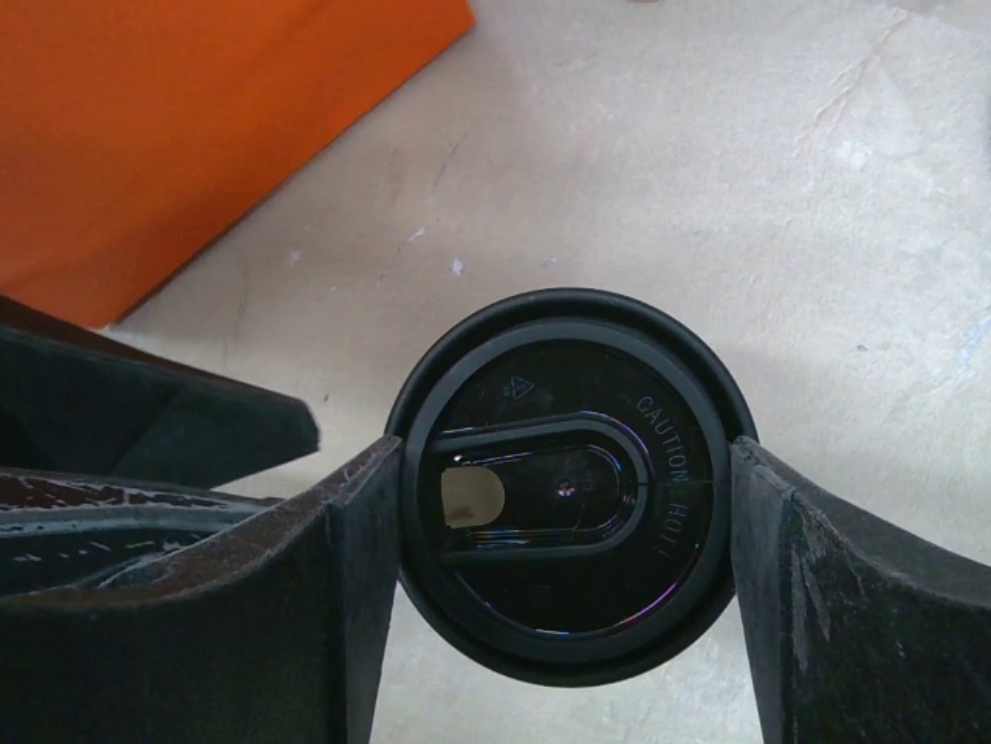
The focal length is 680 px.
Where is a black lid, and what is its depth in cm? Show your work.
Location: (569, 419)
Edge pixels: (534, 680), (592, 289)
Apparent size = √((592 - 534)² + (680 - 289)²) = 395 px
True size ≈ 8.5 cm
Distance from the camera = focal length · true size / apparent size = 680 · 8.5 / 395 = 14.6 cm
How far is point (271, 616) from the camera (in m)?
0.080
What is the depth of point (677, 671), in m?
0.245
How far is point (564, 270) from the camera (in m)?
0.256
